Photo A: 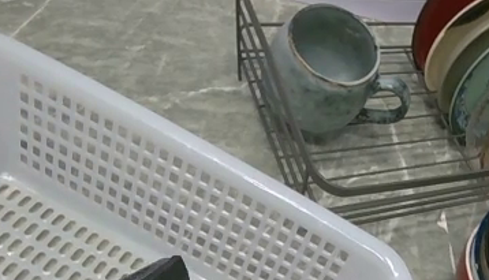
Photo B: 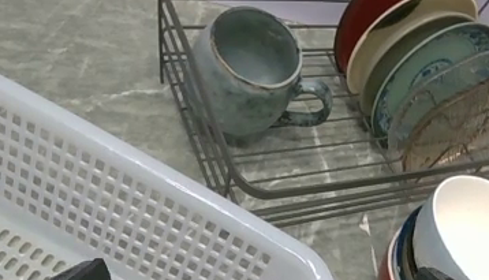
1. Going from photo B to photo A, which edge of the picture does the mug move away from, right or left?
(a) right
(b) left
(b)
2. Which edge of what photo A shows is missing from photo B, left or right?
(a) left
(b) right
(a)
